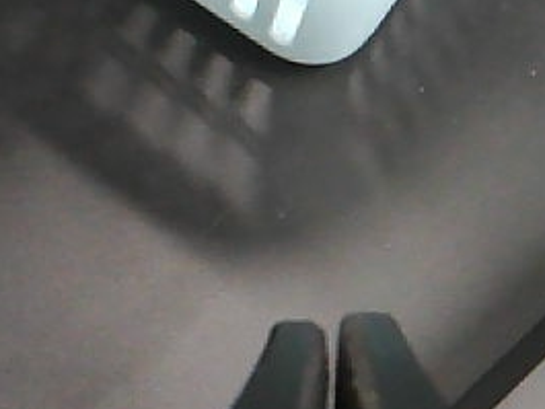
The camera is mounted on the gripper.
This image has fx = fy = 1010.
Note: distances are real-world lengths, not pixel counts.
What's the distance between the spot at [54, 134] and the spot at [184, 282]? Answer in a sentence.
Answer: As the crow flies, the spot at [54, 134] to the spot at [184, 282] is 2.5 in.
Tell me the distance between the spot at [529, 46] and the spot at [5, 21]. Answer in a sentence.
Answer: As the crow flies, the spot at [529, 46] to the spot at [5, 21] is 7.6 in.
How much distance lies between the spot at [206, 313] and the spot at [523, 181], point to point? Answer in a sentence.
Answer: The segment joining the spot at [206, 313] and the spot at [523, 181] has a length of 5.0 in.
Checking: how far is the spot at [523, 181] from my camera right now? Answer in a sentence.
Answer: In this image, the depth of the spot at [523, 181] is roughly 14.3 in.
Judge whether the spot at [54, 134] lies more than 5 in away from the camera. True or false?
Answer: true
